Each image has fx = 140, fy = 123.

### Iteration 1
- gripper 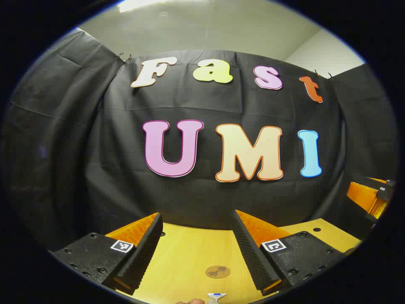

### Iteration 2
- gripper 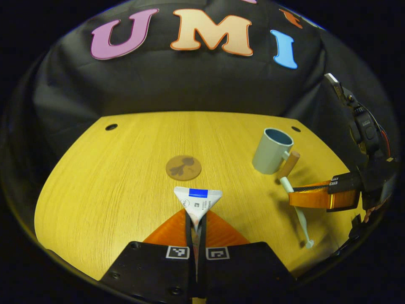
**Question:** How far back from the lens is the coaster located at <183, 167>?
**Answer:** Approximately 29.8 centimeters.

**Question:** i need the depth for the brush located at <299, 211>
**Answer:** Approximately 15.7 centimeters.

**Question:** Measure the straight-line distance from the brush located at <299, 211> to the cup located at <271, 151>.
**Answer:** Approximately 15.4 centimeters.

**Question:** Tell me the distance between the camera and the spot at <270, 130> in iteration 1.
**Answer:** Approximately 60.8 centimeters.

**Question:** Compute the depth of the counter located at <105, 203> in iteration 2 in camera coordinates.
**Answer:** Approximately 19.4 centimeters.

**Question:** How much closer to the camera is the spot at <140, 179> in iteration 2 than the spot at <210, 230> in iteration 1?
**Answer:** 33.4 centimeters.

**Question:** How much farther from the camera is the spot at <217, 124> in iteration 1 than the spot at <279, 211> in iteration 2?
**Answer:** 40.5 centimeters.

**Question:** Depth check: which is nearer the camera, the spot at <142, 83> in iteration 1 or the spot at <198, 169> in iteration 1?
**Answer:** The spot at <198, 169> in iteration 1.

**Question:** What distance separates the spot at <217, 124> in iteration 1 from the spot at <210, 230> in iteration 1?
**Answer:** Approximately 60.6 centimeters.

